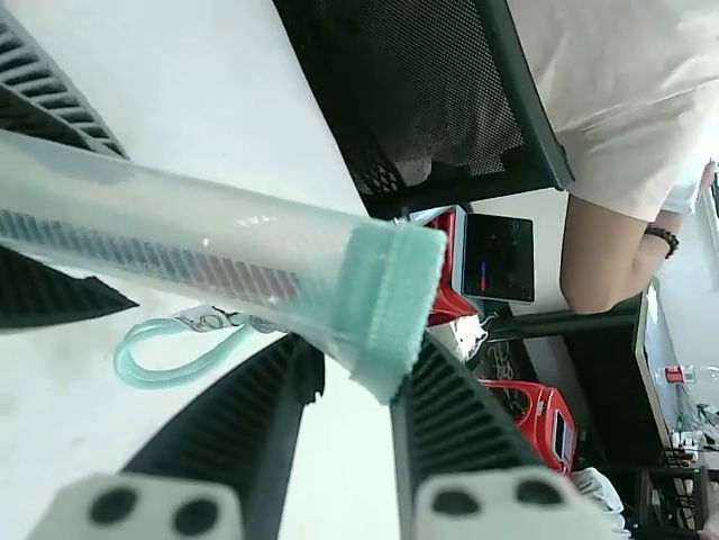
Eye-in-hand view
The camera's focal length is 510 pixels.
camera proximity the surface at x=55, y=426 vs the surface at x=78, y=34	The surface at x=55, y=426
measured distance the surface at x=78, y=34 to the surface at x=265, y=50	18 cm
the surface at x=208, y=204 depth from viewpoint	13 cm
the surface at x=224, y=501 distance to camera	8 cm
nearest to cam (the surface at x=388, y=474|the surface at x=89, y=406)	The surface at x=89, y=406
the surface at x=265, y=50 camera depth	48 cm
